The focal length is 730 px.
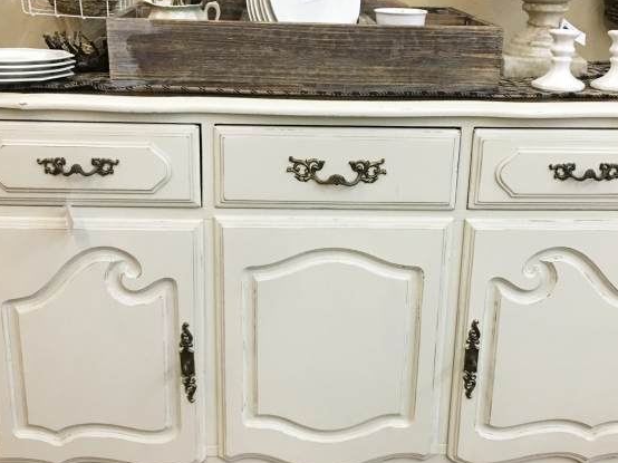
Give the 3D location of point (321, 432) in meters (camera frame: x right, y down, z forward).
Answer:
(0.03, 0.39, 1.41)

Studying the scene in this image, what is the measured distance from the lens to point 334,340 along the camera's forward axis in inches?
53.3

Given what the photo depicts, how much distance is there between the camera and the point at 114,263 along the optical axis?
131 centimetres

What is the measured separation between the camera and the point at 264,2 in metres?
1.37

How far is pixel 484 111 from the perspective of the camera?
1.21m

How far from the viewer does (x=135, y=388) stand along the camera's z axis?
1378 millimetres

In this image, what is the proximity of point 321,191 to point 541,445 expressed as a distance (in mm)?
678

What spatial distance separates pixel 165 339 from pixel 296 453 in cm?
34

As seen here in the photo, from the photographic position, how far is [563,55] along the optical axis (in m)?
1.26

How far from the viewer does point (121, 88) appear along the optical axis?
1238mm

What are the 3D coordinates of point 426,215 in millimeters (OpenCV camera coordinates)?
(209, -28, 1287)

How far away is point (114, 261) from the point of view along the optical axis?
4.28 feet

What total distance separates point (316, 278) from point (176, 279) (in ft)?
0.82

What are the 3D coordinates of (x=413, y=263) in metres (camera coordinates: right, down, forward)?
(0.19, 0.06, 1.31)

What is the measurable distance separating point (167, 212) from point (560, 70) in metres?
0.73

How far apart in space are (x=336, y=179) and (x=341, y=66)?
19cm

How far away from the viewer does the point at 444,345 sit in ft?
4.48

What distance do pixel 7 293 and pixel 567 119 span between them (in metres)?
1.03
